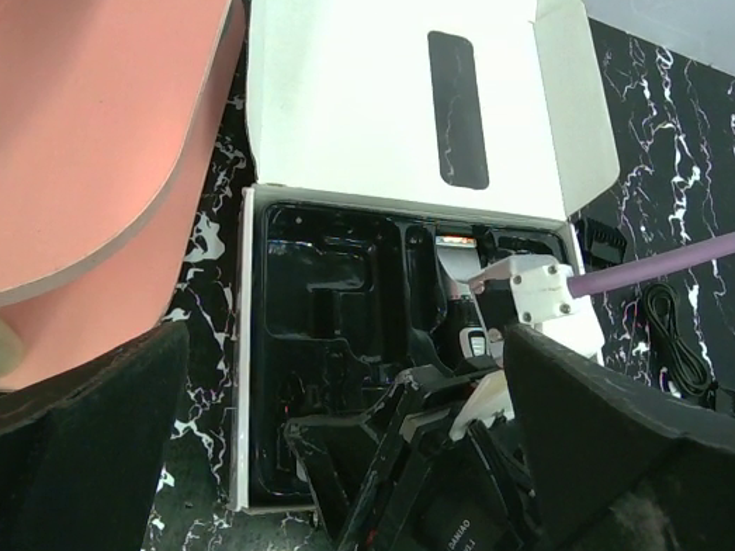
Q1. What distance separates the spot at x=689, y=94 from the camera?
A. 452 millimeters B. 1037 millimeters C. 1571 millimeters D. 684 millimeters
A1. D. 684 millimeters

Q2. What's the depth to the spot at x=100, y=422?
A. 151 millimeters B. 62 millimeters C. 235 millimeters D. 97 millimeters
A2. D. 97 millimeters

Q3. Ranking the spot at x=680, y=222 and the spot at x=631, y=343 by distance from the camera, which comes out farther?
A. the spot at x=631, y=343 B. the spot at x=680, y=222
A3. B. the spot at x=680, y=222

Q4. Is it the spot at x=205, y=166 or the spot at x=63, y=218 that's farther from the camera?
A. the spot at x=63, y=218 B. the spot at x=205, y=166
A4. B. the spot at x=205, y=166

